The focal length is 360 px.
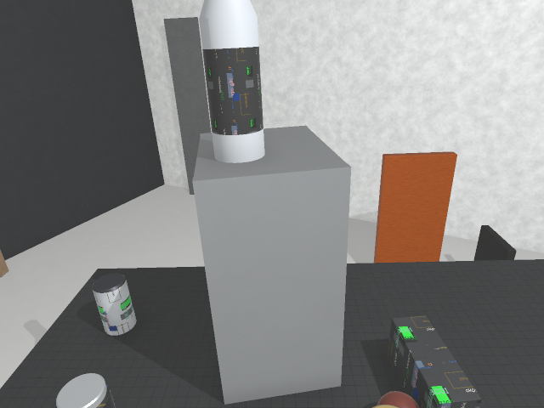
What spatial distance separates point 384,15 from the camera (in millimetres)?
2339

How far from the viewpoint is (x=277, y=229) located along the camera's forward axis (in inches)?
19.69

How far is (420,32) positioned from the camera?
2.281 metres

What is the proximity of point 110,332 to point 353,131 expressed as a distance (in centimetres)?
232.4

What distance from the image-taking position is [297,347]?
594 millimetres

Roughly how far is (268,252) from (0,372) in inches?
75.07

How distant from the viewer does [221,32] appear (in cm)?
44.9

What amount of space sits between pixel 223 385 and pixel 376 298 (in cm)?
42.0

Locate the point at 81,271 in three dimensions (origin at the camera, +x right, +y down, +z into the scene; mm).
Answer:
(-1300, 460, 2475)

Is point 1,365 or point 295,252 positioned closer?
point 295,252

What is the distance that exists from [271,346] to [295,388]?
11.0cm

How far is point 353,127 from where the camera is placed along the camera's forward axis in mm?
2719

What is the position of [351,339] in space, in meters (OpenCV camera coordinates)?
(0.163, 0.278, 0.745)

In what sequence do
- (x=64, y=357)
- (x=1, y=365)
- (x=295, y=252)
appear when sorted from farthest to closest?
(x=1, y=365) > (x=64, y=357) > (x=295, y=252)

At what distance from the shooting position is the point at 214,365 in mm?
701

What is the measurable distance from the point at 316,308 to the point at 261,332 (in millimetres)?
95

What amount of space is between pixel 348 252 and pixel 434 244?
2.038 feet

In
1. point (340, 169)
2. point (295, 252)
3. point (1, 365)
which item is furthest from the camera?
point (1, 365)

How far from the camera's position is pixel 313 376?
2.058 ft

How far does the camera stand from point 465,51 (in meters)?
2.207

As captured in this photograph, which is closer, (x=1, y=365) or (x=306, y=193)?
(x=306, y=193)

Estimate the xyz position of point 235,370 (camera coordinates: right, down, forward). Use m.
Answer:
(-0.061, 0.272, 0.595)

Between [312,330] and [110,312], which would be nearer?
[312,330]
